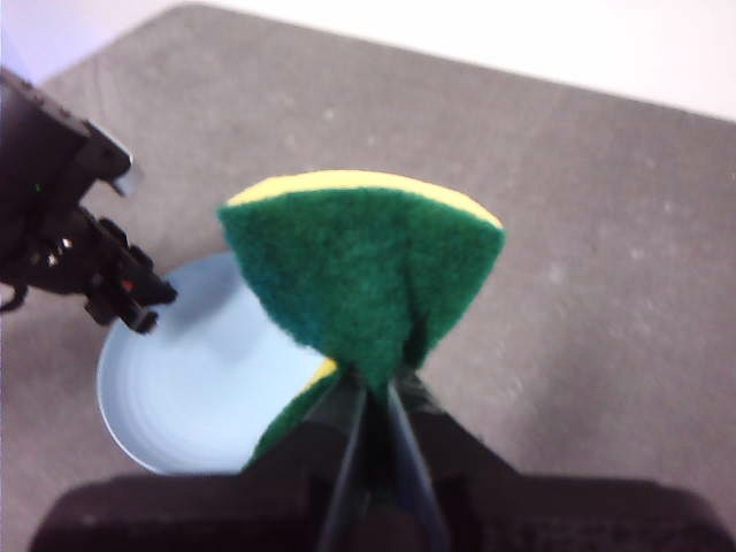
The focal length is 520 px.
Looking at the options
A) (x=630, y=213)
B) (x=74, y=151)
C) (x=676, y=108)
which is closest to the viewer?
(x=74, y=151)

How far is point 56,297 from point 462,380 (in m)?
0.401

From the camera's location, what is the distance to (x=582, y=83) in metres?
0.700

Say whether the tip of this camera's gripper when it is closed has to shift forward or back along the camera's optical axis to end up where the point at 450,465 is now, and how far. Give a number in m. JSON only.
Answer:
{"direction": "back", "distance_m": 0.051}

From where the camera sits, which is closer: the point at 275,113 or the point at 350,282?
the point at 350,282

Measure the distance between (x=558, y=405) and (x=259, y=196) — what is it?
14.40 inches

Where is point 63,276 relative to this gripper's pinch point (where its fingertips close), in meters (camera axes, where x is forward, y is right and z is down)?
(0.234, -0.221, -0.024)

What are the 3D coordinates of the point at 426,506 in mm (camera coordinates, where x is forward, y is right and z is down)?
(78, 7, 35)

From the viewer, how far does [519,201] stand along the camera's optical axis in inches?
22.48

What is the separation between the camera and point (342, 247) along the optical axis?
12.1 cm

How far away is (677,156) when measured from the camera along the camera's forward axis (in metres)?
0.607

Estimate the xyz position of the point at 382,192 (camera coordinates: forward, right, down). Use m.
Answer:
(0.117, 0.001, -0.018)

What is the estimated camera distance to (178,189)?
0.606 metres

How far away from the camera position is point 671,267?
0.505 meters

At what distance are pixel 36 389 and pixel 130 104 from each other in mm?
432

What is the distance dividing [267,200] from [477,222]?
5.1cm

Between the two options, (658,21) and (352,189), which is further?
(658,21)

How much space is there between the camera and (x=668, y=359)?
0.443 metres

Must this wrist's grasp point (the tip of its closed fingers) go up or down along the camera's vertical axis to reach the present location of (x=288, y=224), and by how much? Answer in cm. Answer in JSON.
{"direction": "up", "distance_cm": 3.8}

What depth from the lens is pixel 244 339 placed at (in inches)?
18.42

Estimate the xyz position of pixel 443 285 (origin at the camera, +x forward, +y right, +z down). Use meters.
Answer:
(0.129, 0.016, 0.003)

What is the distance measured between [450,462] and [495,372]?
0.376 metres

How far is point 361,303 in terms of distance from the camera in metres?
0.125

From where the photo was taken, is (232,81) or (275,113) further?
(232,81)

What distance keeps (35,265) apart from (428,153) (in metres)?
0.429

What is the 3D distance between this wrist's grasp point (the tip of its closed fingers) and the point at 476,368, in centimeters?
32.9

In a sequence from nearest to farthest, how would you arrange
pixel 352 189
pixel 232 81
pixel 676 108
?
pixel 352 189
pixel 676 108
pixel 232 81
